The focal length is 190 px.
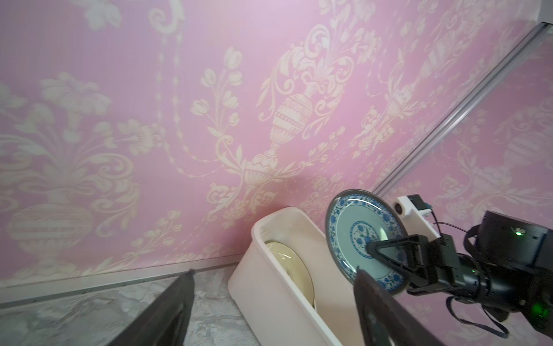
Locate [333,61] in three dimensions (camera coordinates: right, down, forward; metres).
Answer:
(0.102, -0.173, 0.332)

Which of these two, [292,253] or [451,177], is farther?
[451,177]

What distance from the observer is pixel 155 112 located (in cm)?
24.9

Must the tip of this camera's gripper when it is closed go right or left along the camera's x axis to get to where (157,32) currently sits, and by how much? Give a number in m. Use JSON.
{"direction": "left", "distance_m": 0.123}

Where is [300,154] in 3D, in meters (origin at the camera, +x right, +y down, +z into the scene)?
(0.059, -0.031, 0.441)

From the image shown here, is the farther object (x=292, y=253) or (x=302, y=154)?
(x=292, y=253)

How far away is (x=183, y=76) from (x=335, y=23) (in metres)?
0.235

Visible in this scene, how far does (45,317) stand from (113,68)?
0.349 meters

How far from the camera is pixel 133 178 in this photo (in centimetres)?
28.7

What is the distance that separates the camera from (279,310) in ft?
1.214

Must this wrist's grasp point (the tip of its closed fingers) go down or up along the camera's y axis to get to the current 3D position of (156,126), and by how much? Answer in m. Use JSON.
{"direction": "up", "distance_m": 0.105}

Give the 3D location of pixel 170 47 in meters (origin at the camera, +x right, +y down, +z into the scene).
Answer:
(-0.116, -0.129, 0.218)

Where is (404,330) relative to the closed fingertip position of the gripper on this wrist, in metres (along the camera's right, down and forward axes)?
(0.041, -0.004, -0.034)

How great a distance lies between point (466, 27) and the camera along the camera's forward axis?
441 millimetres

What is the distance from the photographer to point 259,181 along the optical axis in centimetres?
42.7

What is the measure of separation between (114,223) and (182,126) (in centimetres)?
19.6

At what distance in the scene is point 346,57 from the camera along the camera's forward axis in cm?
34.0

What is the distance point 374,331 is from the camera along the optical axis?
79 mm

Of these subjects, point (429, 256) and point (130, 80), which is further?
point (429, 256)

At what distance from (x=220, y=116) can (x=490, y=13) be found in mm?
667

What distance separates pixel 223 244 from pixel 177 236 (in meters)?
0.131

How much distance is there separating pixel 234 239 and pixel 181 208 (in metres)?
0.197

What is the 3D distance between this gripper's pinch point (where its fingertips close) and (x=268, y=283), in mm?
327

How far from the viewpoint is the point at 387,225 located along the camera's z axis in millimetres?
327

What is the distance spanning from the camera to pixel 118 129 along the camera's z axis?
0.242 meters

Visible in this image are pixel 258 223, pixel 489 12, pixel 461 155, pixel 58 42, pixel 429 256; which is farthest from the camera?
pixel 461 155

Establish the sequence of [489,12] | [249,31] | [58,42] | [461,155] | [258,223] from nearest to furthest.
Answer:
[58,42] → [249,31] → [258,223] → [489,12] → [461,155]
